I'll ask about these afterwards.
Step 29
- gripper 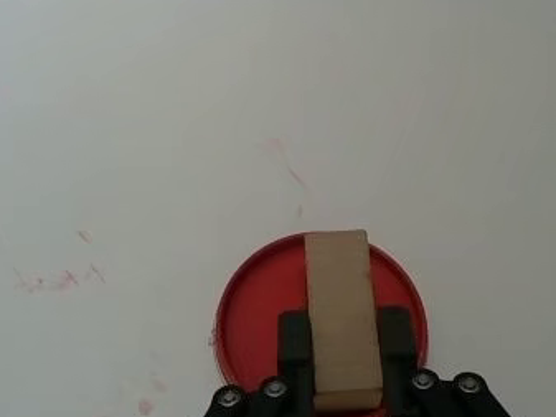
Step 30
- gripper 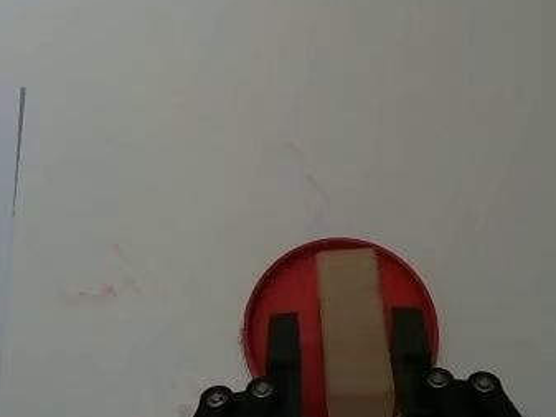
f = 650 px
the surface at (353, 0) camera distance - 30 cm
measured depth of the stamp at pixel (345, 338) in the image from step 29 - 17 cm
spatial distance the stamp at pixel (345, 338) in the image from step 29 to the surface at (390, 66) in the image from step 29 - 14 cm
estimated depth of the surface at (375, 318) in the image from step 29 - 18 cm
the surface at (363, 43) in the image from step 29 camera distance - 28 cm
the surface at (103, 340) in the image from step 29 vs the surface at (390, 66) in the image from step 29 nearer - The surface at (103, 340) in the image from step 29
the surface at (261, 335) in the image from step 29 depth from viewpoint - 21 cm
